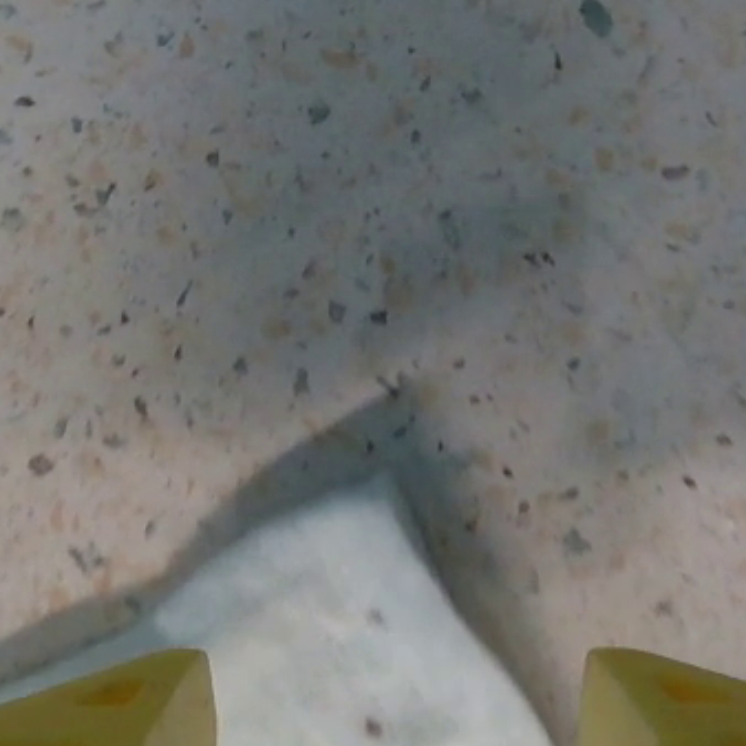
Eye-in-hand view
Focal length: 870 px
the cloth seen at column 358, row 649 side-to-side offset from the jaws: 5 millimetres left
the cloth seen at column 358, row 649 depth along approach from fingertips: 24 millimetres
